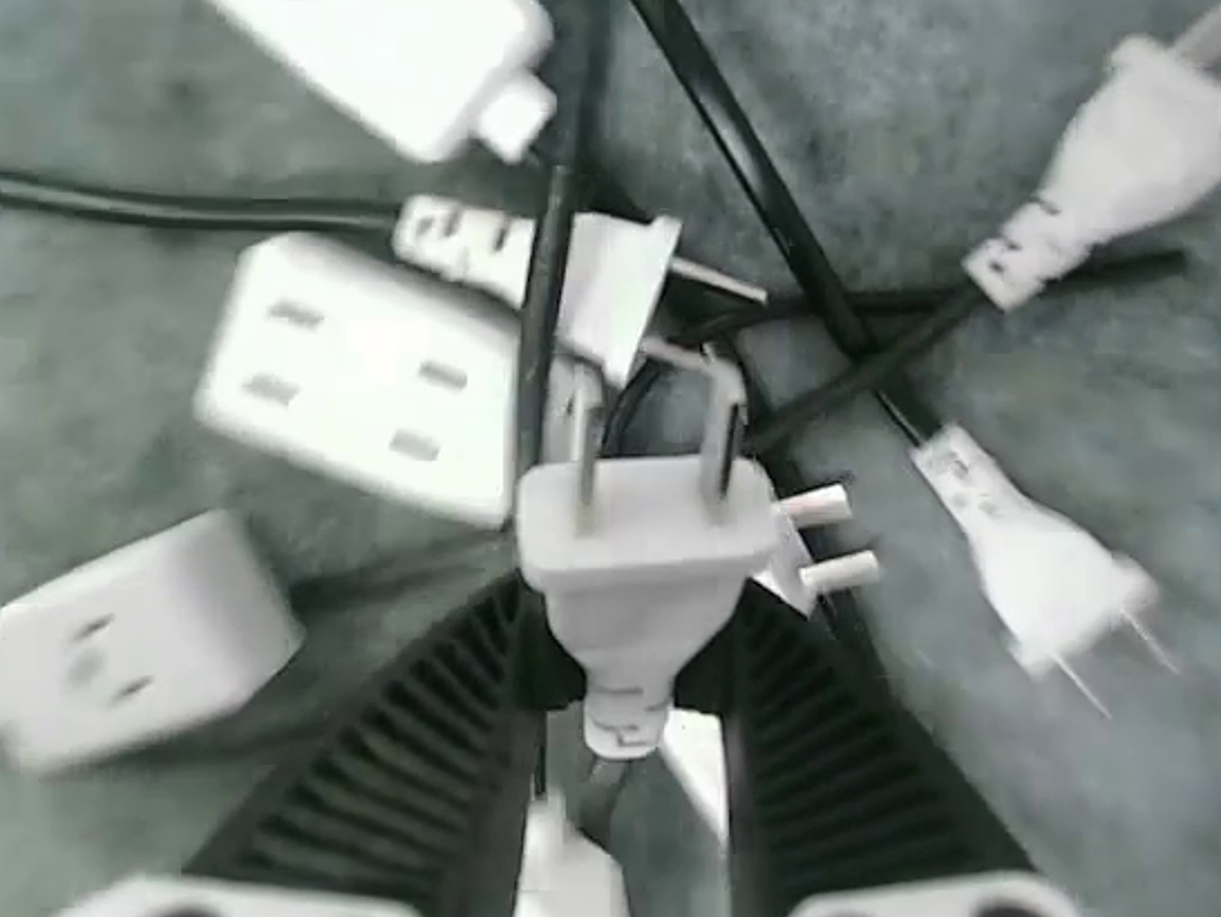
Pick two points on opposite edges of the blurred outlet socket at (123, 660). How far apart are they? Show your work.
True span ~ 3.7 cm
Edge pixels: (84, 565), (157, 740)
Apparent span = sqrt((157 - 84)**2 + (740 - 565)**2) = 190 px
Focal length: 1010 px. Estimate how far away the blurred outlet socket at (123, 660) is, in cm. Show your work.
Depth = focal length * true span / apparent span = 1010 * 3.7 / 190 = 19.7 cm
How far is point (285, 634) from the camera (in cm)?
19.9
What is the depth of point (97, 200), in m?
0.188
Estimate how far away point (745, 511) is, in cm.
10.2
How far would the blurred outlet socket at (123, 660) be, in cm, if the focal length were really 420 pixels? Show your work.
Depth = focal length * true span / apparent span = 420 * 3.7 / 190 = 8.2 cm
